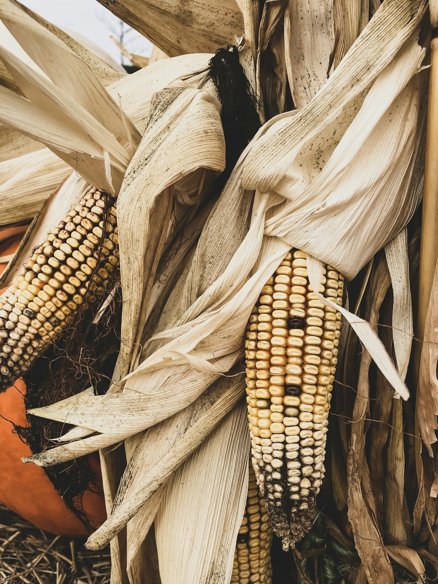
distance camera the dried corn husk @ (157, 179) 32.5 centimetres
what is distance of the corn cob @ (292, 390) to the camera 31.1 centimetres
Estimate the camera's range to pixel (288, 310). 32.1 centimetres
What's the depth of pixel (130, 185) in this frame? 32.6 centimetres
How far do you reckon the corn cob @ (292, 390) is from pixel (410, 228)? 11.9 centimetres
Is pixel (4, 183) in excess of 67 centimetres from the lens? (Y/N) N
